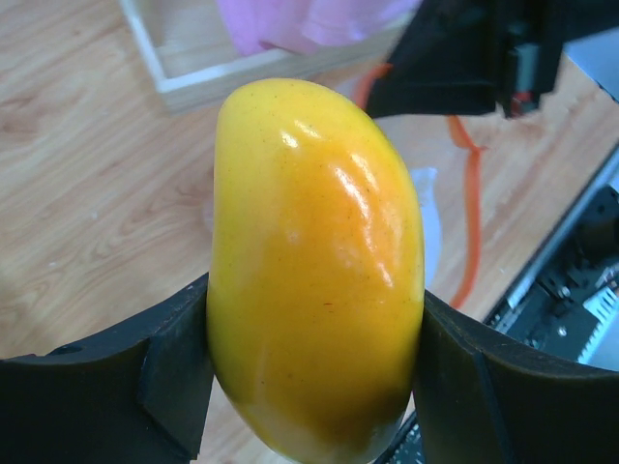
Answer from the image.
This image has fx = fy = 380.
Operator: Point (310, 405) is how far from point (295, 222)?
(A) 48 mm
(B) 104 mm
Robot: A
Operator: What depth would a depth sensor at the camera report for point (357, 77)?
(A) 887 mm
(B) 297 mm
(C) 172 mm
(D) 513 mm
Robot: D
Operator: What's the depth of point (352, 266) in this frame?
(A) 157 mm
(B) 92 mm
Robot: B
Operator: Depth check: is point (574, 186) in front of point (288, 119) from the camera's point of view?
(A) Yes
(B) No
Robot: B
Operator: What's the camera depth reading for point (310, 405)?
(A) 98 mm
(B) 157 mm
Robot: A
